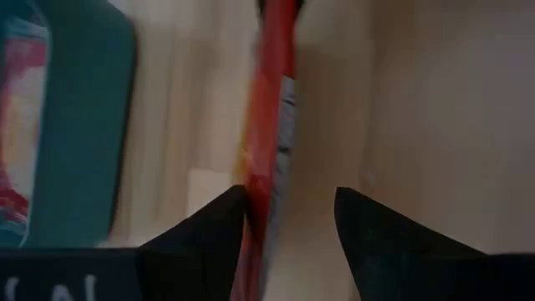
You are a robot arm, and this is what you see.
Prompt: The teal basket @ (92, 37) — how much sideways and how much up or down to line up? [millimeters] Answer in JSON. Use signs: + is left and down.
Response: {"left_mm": 144, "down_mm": -69}

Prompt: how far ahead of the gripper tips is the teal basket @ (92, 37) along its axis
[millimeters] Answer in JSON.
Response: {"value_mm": 123}

